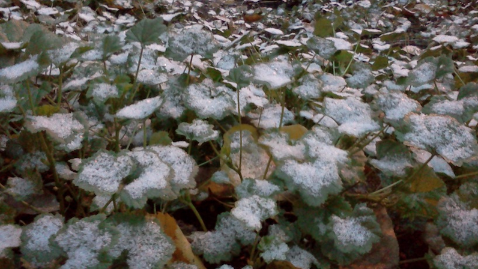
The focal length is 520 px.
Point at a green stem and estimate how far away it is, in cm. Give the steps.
Pixel: (53, 171)
Endpoints: (42, 131), (63, 213)
Size in pixels = sqrt((63 - 42)^2 + (213 - 131)^2) = 85 px
Actual size: about 6.5 cm
Depth = focal length * actual size / size in pixels = 520 * 6.5 / 85 = 39.8 cm
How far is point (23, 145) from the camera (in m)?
0.419
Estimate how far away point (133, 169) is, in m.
0.349
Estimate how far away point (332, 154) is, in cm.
39.5
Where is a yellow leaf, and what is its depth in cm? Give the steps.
Pixel: (294, 131)
Endpoints: (280, 130), (308, 131)
Size in pixels = sqrt((308 - 280)^2 + (131 - 130)^2) = 28 px
Actual size: about 2.6 cm
Depth = focal length * actual size / size in pixels = 520 * 2.6 / 28 = 48.3 cm
